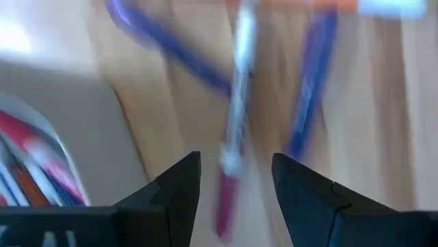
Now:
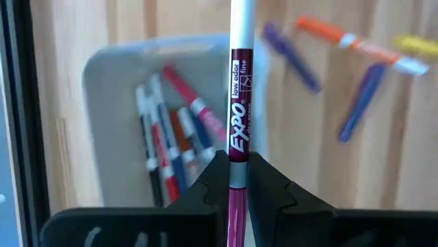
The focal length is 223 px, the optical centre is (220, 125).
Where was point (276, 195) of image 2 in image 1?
on the gripper
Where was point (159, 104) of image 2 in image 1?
out of view
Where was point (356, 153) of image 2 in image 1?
hidden
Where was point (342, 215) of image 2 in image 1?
on the gripper
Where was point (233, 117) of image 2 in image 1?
moved
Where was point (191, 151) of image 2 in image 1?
hidden
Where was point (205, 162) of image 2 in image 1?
hidden
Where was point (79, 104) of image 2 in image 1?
out of view
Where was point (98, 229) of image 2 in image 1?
on the gripper
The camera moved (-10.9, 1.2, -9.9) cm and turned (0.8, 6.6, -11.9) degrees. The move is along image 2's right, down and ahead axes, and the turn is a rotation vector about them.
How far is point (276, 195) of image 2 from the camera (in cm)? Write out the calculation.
In image 1: it moves with the camera, so can't triangulate
Depth ≈ 6.5 cm
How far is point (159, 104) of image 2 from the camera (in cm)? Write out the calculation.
In image 1: out of view, so can't triangulate
Depth ≈ 23.0 cm
